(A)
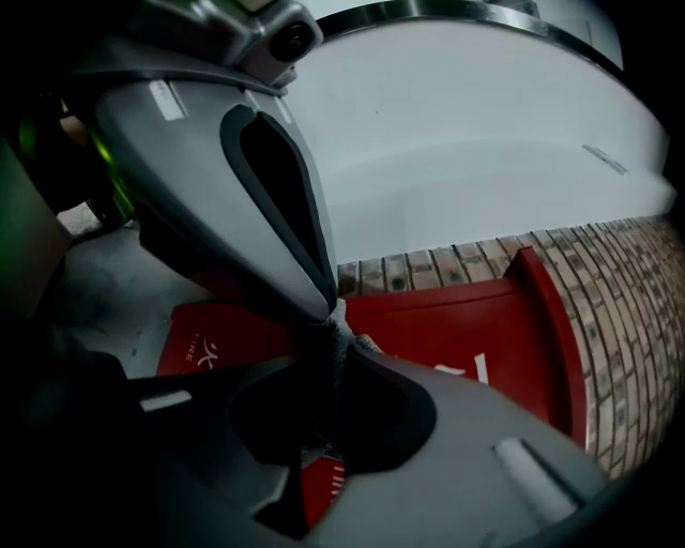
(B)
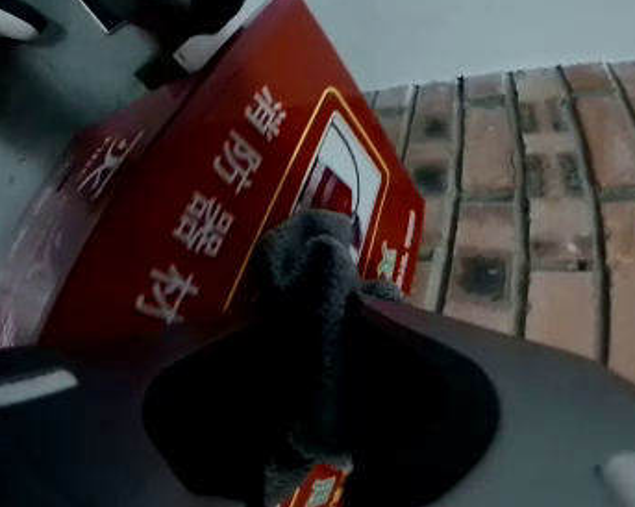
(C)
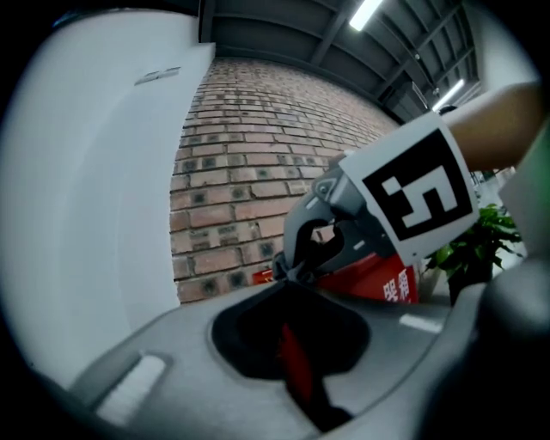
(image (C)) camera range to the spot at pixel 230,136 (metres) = 0.415
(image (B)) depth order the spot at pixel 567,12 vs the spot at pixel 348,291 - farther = spot at pixel 567,12
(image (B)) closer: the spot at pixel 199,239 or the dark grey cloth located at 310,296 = spot at pixel 199,239
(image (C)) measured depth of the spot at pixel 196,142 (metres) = 0.369
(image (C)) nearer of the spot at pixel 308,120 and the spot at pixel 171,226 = spot at pixel 171,226
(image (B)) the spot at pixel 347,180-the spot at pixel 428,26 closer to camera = spot at pixel 347,180
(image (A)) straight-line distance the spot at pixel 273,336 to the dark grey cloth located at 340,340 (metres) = 0.095
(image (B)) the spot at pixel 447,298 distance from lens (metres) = 0.209
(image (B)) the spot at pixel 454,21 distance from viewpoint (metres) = 0.210
